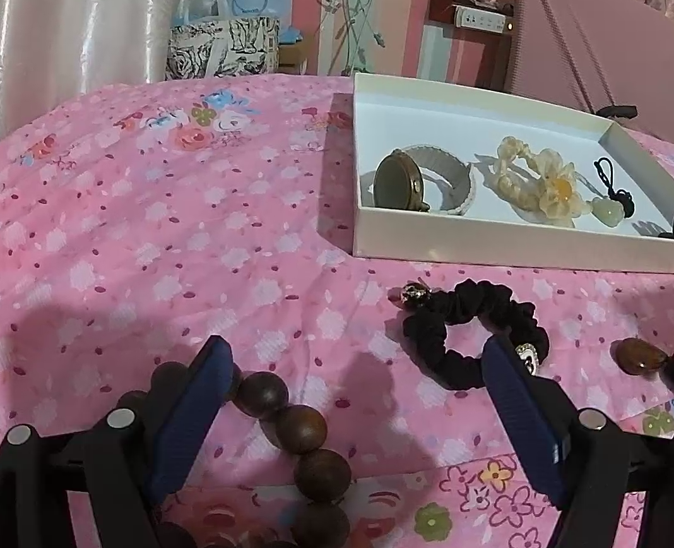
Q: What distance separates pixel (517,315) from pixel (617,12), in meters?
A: Approximately 1.201 m.
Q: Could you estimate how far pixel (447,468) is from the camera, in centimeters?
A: Somewhere near 13.3 cm.
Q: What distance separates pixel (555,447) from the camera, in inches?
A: Somewhere near 2.6 in.
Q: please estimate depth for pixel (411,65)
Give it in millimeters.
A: Depth: 979 mm.
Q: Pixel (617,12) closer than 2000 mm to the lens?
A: Yep.
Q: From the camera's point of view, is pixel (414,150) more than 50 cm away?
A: Nope.
